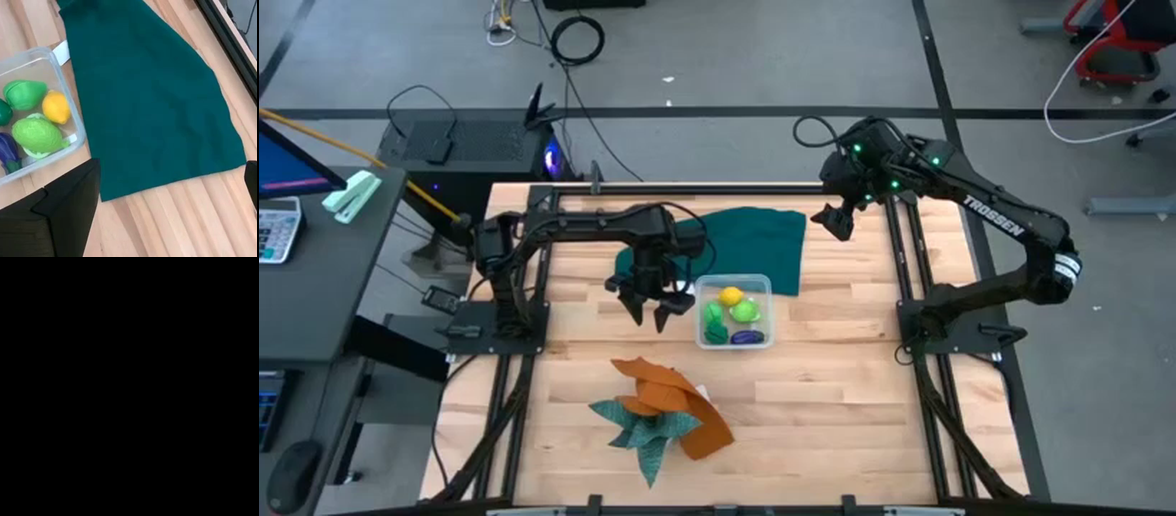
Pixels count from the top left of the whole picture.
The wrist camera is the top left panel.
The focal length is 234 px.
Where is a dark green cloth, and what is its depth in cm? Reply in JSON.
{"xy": [151, 107], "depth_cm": 37.7}
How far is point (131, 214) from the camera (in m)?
0.343
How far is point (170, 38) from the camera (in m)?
0.383
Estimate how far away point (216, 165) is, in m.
0.349
